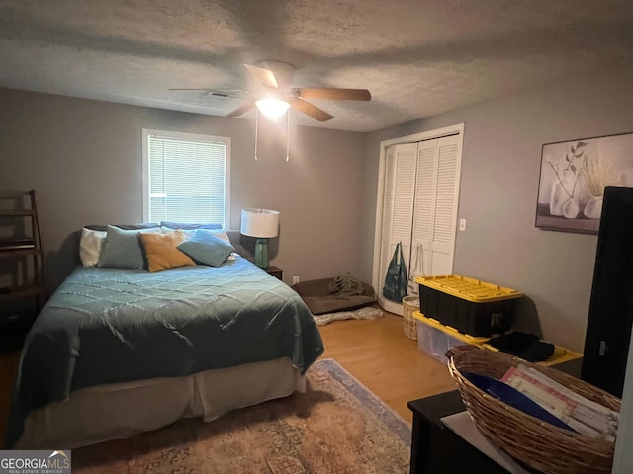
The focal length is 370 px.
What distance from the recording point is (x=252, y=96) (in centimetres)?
323

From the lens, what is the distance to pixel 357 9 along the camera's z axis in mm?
1705

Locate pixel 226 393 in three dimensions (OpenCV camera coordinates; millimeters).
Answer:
(-558, 966, 2275)

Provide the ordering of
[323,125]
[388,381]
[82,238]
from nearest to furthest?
[388,381] → [82,238] → [323,125]

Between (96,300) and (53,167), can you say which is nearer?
(96,300)

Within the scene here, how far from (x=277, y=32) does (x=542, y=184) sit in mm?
2158

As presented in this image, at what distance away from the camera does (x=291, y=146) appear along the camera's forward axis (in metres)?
4.47

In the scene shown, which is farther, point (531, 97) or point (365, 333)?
point (365, 333)

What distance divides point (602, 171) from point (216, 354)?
8.82 ft

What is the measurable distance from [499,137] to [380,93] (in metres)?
1.06

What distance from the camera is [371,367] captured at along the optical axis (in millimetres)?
3008

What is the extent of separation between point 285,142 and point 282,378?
9.45 ft

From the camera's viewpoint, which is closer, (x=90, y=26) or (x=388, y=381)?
(x=90, y=26)

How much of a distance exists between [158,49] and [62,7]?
55cm

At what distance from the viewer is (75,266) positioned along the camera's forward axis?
11.7 ft

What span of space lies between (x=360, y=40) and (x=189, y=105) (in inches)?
86.2

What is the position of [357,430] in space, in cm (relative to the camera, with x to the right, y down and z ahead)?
(24, 115, 219)

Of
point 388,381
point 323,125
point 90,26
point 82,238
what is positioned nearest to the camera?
point 90,26

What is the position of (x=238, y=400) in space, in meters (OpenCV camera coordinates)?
(-0.49, 1.03, 2.33)

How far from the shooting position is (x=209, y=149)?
13.5ft

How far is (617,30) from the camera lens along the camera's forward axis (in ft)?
6.02

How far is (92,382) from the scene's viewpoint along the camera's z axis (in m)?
1.91

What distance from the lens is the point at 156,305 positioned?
215 cm
